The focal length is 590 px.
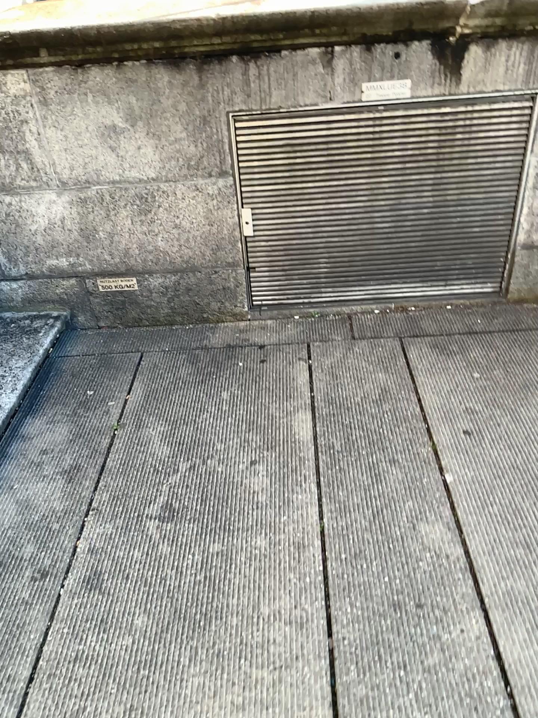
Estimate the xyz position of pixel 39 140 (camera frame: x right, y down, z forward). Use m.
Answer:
(-0.91, -0.84, 2.36)

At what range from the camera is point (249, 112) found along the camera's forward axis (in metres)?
2.27

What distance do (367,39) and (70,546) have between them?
198 centimetres

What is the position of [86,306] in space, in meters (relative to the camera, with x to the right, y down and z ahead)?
(-0.85, -0.21, 2.79)

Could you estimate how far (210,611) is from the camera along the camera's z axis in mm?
1585

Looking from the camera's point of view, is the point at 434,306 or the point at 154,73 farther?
the point at 434,306

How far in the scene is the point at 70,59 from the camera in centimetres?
215

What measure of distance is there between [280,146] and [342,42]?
43 cm

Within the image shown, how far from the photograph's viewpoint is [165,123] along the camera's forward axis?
90.7 inches

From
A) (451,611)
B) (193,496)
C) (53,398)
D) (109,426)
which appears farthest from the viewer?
(53,398)

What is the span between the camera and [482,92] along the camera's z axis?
2201 mm

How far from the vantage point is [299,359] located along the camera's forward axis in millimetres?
2547

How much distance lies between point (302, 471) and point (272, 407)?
372mm

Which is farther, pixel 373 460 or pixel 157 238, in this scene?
pixel 157 238

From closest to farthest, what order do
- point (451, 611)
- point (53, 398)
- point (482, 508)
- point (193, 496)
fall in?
point (451, 611), point (482, 508), point (193, 496), point (53, 398)

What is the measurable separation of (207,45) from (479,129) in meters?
1.07

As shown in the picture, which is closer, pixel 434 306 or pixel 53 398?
pixel 53 398

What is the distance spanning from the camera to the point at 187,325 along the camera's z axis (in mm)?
2820

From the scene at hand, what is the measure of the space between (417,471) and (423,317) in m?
0.95

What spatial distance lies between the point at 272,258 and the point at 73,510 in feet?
4.39

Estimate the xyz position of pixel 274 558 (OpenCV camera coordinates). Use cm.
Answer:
(2, 60, 171)

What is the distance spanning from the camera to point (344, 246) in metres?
2.59

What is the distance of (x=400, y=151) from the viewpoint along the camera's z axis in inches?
92.2
